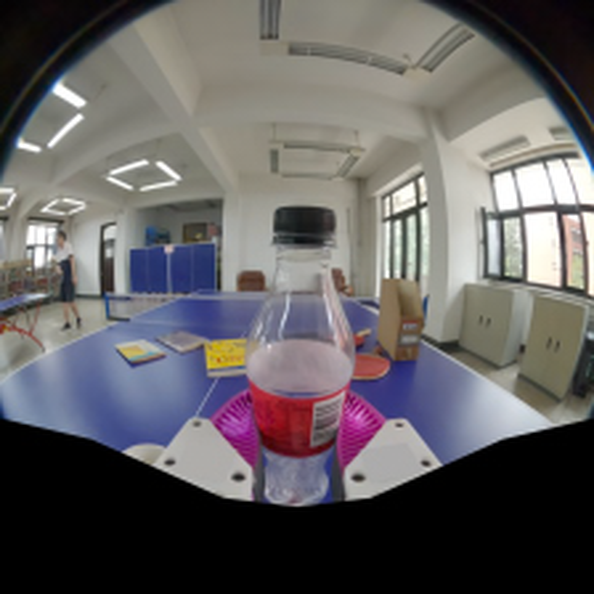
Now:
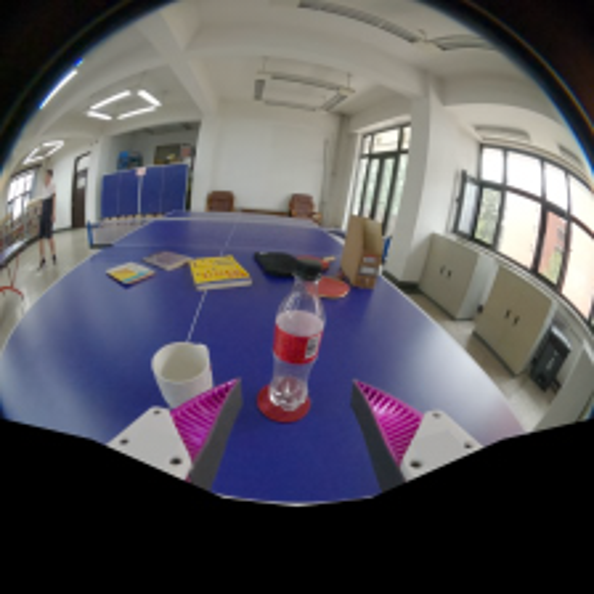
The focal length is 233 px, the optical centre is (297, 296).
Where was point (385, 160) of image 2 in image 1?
[407, 219]
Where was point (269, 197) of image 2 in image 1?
[299, 274]
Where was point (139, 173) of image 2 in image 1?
[167, 250]
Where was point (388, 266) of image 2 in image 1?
[427, 330]
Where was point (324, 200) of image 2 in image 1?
[354, 272]
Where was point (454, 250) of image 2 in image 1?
[489, 295]
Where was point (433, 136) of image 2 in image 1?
[447, 179]
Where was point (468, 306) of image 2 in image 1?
[510, 349]
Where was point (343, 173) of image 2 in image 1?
[368, 241]
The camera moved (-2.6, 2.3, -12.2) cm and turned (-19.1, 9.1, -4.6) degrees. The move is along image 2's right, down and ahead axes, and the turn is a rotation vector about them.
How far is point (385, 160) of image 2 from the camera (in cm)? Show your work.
Same point in image 1: (407, 219)
Lens distortion: too large to triangulate
Depth by eye: about 420.1 cm
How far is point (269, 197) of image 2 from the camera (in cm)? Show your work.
Same point in image 1: (299, 274)
Lens distortion: too large to triangulate
Depth by eye: about 597.9 cm
